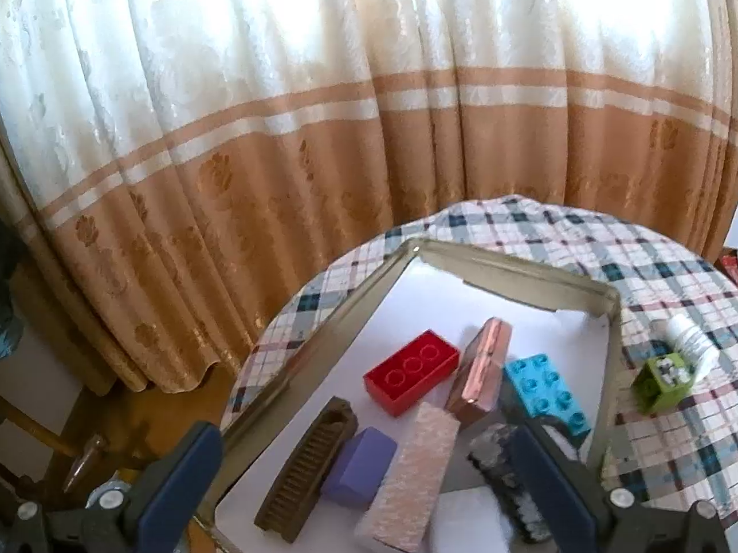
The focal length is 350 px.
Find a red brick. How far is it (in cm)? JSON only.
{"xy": [412, 371], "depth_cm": 23.1}
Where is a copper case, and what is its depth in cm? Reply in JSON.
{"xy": [479, 374], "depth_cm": 19.6}
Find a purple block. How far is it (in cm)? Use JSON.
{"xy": [360, 467], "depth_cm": 16.7}
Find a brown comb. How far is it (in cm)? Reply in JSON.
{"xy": [307, 474], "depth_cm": 18.6}
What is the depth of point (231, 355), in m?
0.878
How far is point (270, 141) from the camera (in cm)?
51.5
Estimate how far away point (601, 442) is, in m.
0.157
